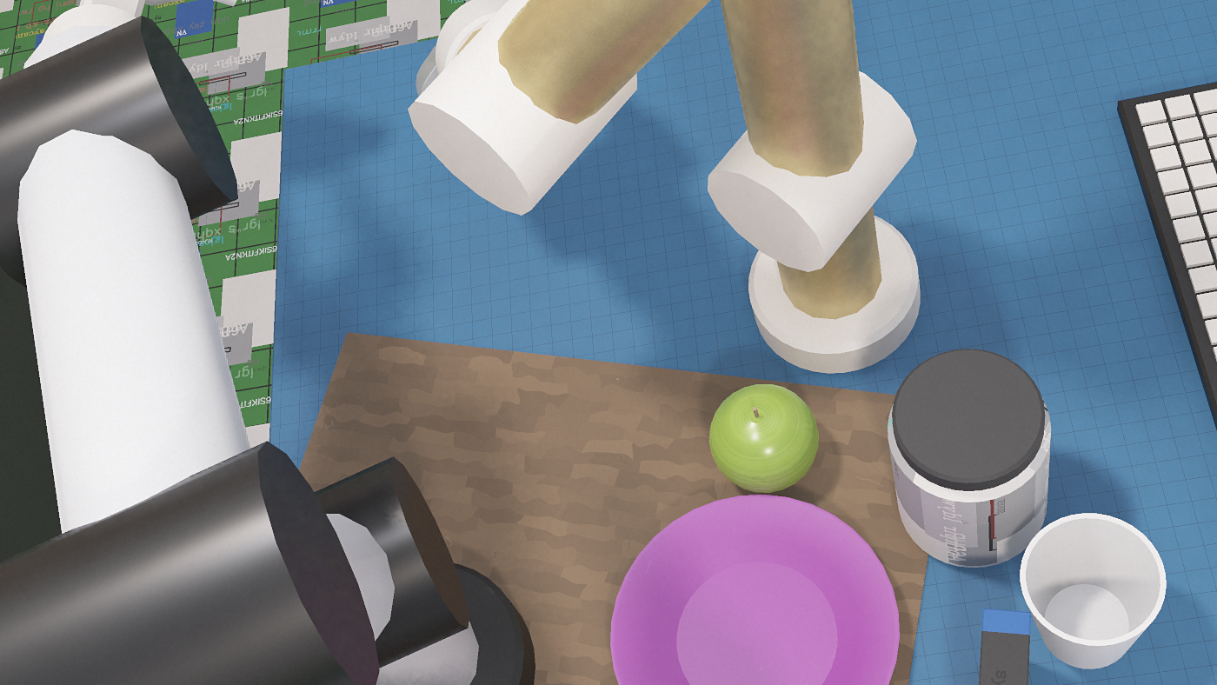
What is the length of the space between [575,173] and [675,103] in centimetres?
9.2

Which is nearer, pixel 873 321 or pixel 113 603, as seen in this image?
pixel 113 603

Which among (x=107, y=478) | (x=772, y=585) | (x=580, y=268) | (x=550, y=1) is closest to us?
(x=107, y=478)

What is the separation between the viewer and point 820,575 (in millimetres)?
965

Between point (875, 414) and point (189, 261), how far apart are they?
484 millimetres

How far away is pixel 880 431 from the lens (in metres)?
1.009

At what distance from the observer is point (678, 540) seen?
0.984 metres

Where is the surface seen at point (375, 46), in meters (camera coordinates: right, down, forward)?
(-0.350, -0.444, 2.369)

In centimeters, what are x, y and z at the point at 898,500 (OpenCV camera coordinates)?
(17.4, 9.5, 94.7)

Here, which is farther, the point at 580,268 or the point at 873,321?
the point at 580,268

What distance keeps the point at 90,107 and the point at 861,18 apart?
24.70 inches

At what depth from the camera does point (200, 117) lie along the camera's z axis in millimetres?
800

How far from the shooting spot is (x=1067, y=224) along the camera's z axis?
41.49 inches

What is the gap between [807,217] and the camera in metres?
0.878

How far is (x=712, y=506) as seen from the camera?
986mm

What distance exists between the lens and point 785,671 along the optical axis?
943 millimetres

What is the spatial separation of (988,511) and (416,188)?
0.518 meters
